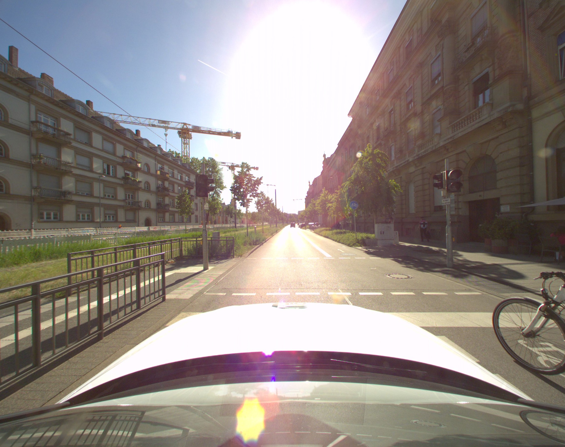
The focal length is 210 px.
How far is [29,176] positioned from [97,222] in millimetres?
8166

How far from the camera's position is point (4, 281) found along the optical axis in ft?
20.3

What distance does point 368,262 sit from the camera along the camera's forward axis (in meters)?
8.25

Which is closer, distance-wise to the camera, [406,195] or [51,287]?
[51,287]

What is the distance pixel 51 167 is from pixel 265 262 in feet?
90.6

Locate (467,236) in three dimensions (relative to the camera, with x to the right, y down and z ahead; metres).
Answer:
(11.10, 0.83, 12.94)

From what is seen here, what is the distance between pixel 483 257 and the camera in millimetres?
8188

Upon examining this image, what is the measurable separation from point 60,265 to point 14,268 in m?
1.48

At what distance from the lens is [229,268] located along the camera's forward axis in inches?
287

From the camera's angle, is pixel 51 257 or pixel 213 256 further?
pixel 51 257

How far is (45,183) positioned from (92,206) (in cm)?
526

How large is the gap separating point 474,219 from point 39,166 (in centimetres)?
3680

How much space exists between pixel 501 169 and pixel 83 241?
24.8m

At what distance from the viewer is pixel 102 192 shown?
92.7 feet

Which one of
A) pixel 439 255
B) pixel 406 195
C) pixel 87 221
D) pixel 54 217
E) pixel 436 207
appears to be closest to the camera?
pixel 439 255

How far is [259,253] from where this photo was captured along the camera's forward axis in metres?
11.1

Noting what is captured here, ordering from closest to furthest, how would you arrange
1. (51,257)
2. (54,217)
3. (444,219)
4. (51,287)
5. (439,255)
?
(51,287)
(439,255)
(51,257)
(444,219)
(54,217)

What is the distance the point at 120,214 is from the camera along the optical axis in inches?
1227

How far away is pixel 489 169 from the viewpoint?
447 inches

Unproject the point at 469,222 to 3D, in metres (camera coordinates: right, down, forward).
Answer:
(11.19, 0.02, 12.91)

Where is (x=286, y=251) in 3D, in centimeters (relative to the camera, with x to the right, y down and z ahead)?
(3, 159, 1165)

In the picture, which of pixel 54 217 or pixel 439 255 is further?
pixel 54 217

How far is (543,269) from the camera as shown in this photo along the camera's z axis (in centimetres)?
207
